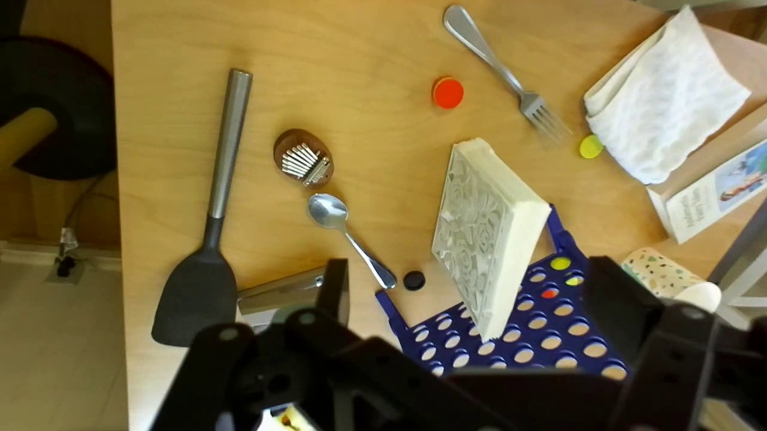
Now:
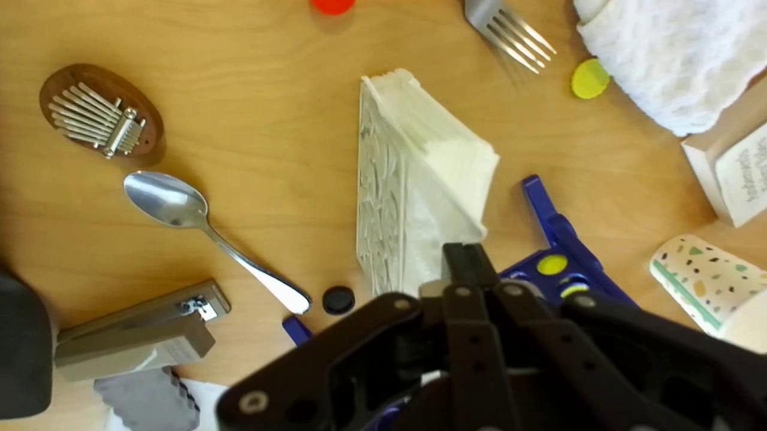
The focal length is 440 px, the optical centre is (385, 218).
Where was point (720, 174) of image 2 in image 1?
[669, 210]
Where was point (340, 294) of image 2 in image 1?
[416, 276]
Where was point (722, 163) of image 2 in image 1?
[671, 203]
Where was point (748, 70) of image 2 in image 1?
[687, 149]
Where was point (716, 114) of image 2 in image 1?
[667, 173]
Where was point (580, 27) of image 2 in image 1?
[588, 118]
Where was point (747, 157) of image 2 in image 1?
[686, 200]
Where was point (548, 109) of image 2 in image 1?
[563, 163]
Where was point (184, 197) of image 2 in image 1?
[339, 210]
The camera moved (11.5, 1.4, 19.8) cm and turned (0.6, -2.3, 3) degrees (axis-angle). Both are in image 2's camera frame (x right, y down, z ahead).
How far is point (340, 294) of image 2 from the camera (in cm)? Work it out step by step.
In image 1: (416, 276)
Lens distortion: small
Without the rotation = (416, 276) rotated by (-0.6, 2.3, -3) degrees = (437, 279)
Parallax in x = 437 - 340 = 97 px
Pixels from centre = 437 - 385 = 52 px
Depth = (focal length · move right - pixels from centre · move ahead) / parallax = (440 · 11.5 - 52 · 19.8) / 97 = (5060 - 1029.6) / 97 = 4030.4 / 97 = 41.6 cm
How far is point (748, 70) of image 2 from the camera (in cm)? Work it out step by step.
In image 1: (687, 149)
Lens distortion: small
Without the rotation = (687, 149) rotated by (-0.6, 2.3, -3) degrees = (709, 135)
Parallax in y = 135 - 70 = 65 px
Pixels from centre = 135 - 218 = -83 px
Depth = (focal length · move down - pixels from centre · move ahead) / parallax = (440 · 1.4 - (-83) · 19.8) / 65 = (616 - (-1643.4)) / 65 = 2259.4 / 65 = 34.8 cm
